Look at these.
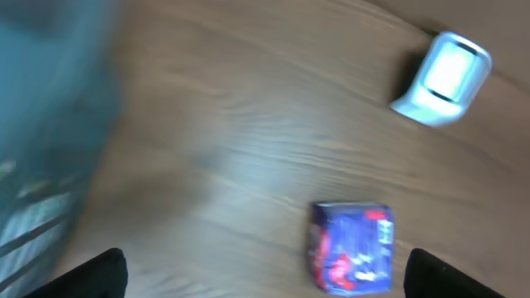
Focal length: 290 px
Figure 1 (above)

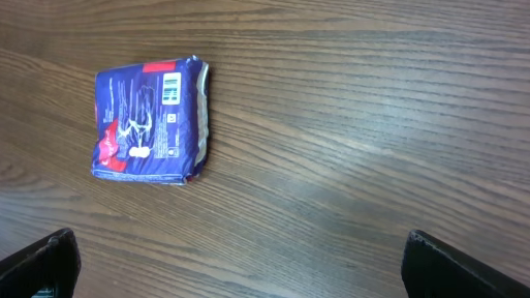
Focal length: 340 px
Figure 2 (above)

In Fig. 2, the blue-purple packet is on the left.
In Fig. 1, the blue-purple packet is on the right.
